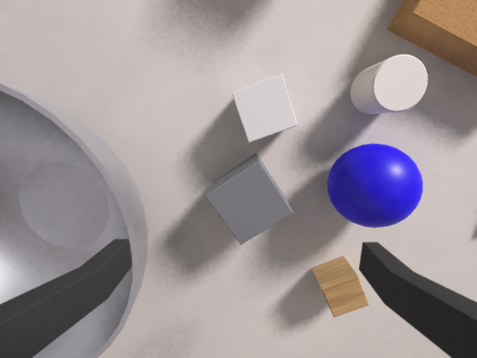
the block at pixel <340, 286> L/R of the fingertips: right
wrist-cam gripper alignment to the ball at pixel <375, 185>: 0.076m right, 0.021m up
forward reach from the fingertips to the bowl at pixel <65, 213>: 0.090m
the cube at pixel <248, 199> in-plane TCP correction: 0.003m right, 0.007m up
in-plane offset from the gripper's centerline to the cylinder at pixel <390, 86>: 0.088m right, 0.077m up
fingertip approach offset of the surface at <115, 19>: 0.099m
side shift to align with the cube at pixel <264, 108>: 0.012m right
